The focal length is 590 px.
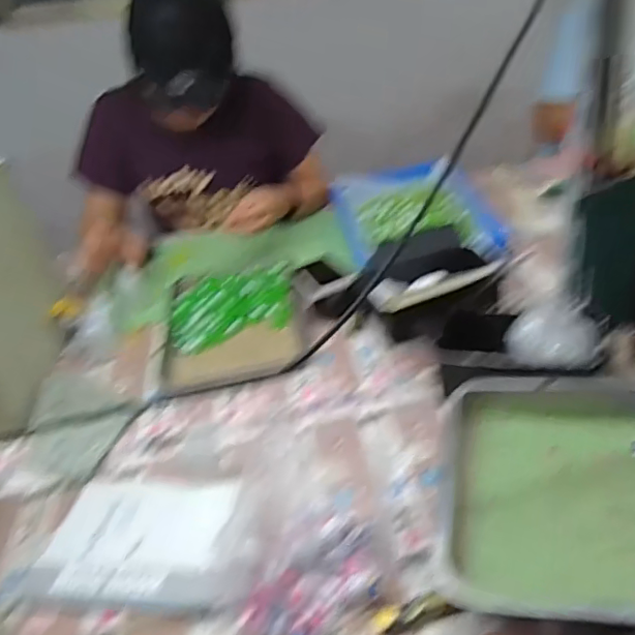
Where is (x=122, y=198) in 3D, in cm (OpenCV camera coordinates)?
(-39.2, -24.4, 121.5)

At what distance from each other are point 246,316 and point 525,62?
141.8 cm

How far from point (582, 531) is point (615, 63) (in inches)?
17.42

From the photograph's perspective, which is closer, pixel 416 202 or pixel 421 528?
pixel 421 528

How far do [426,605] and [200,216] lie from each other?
0.863m

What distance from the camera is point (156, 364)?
871 millimetres

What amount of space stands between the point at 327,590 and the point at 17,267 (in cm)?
59.8

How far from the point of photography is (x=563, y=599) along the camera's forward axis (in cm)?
49.0

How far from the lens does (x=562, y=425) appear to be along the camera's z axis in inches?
24.69

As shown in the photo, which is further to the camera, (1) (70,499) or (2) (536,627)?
(1) (70,499)

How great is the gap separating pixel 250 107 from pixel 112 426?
0.648 m

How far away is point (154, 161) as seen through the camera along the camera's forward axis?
1166 millimetres

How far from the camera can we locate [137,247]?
105.2cm

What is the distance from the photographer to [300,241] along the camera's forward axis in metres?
1.116

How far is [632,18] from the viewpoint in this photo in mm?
512

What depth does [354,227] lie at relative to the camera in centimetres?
104.0

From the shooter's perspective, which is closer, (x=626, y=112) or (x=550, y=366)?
(x=626, y=112)

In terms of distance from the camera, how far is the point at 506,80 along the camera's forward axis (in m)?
1.817

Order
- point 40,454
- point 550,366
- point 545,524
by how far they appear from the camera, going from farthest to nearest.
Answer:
point 40,454 > point 550,366 > point 545,524

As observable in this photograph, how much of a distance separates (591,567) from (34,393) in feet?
2.231

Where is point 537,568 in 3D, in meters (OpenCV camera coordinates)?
(0.191, 0.216, 0.513)

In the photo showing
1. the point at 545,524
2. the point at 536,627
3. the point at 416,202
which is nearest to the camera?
the point at 536,627

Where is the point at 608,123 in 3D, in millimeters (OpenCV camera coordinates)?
(300, -200, 575)
